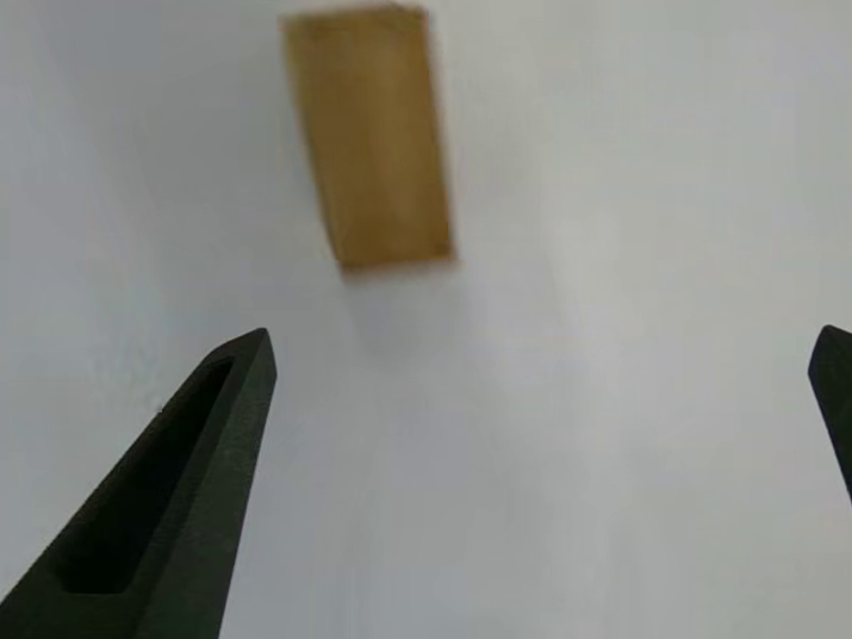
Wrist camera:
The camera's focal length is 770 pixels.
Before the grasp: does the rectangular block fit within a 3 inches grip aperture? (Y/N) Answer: Y
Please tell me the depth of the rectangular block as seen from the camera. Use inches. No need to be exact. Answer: 7 inches
